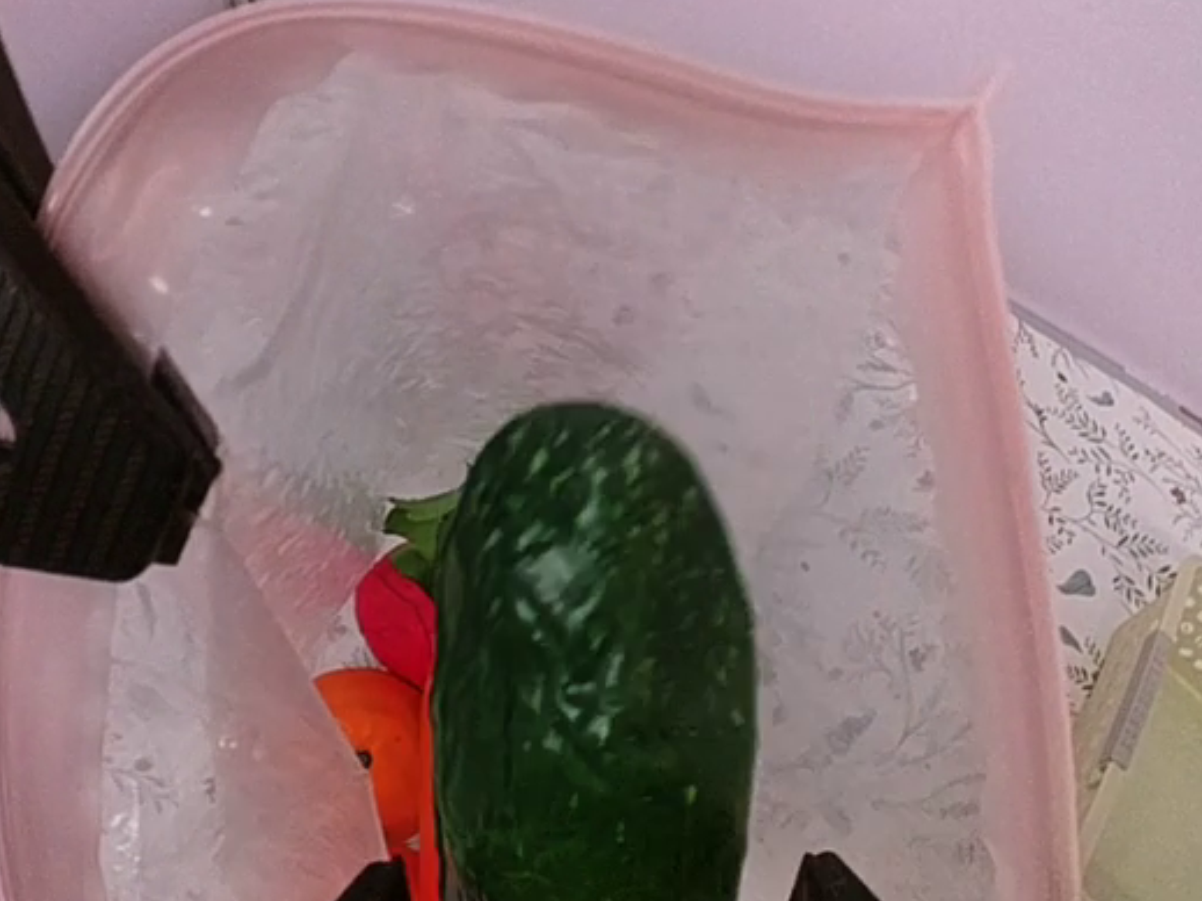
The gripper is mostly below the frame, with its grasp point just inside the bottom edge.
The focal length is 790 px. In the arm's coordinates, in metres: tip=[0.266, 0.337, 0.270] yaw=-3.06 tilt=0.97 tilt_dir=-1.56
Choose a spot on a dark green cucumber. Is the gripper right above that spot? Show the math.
Dark green cucumber: pixel (595, 690)
Where the gripper would land: (600, 895)
Gap right in the image: about -0.002 m
Gap up in the image: about 0.021 m
Image right, in the arm's axes = (cos(yaw), sin(yaw)) = (cos(-3.06), sin(-3.06)) = (-0.997, -0.082)
Image up, in the arm's axes = (-sin(yaw), cos(yaw)) = (0.082, -0.997)
Move = gap right * image right + gap up * image up = -0.002 * (-0.997, -0.082) + 0.021 * (0.082, -0.997) = (0.004, -0.021) m
Goal = tip + move = (0.266, 0.337) + (0.004, -0.021) = (0.270, 0.316) m
Distance to move = sqrt(0.004^2 + (-0.021)^2) = 0.021 m
Lined up (within 0.02 m)? 0.021 >= 0.02, so no
